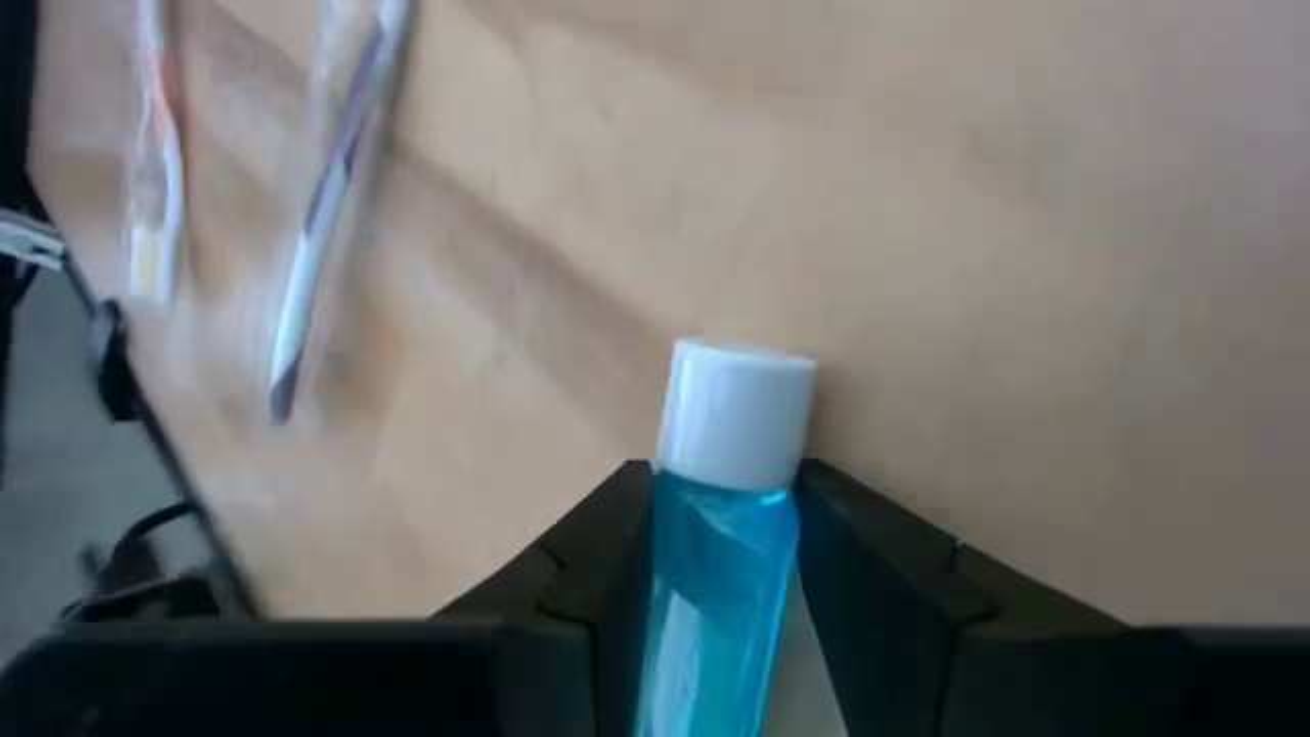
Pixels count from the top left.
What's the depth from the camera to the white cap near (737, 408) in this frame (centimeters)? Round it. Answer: 10 cm
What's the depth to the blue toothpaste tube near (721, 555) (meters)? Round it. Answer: 0.10 m
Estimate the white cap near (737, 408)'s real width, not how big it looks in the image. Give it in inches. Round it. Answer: 1 in
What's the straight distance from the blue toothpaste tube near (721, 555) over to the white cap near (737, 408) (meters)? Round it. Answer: 0.02 m
